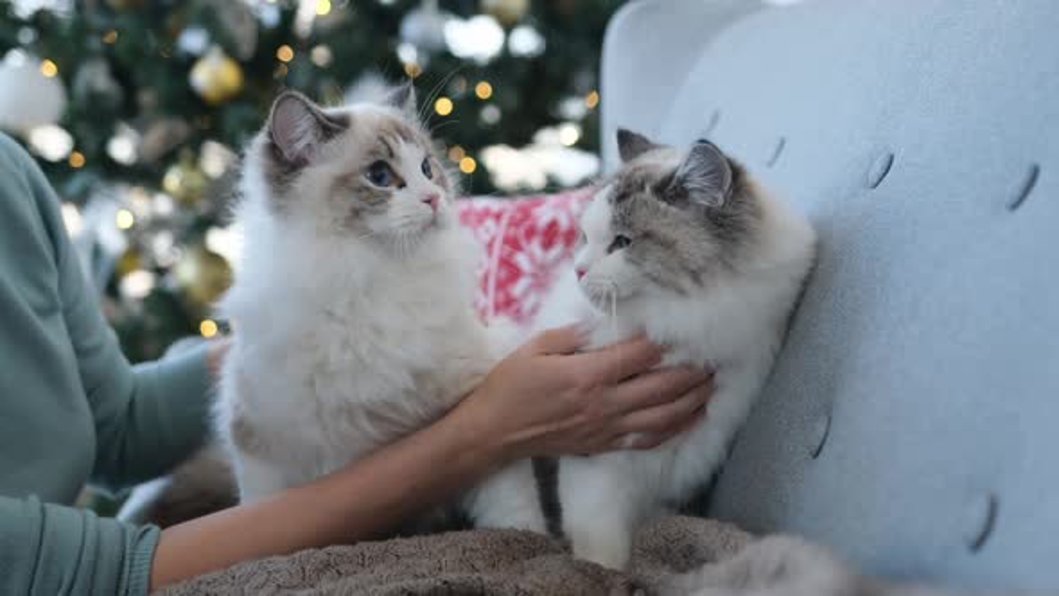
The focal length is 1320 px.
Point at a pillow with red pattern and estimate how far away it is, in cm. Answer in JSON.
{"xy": [521, 248], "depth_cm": 123.7}
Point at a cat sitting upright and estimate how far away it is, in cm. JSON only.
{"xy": [681, 300], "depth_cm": 92.4}
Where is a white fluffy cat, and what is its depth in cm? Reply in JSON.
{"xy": [347, 295], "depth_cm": 95.3}
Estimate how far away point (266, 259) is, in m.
0.97
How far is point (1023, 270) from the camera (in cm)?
69.3
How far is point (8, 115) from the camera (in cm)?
159.6
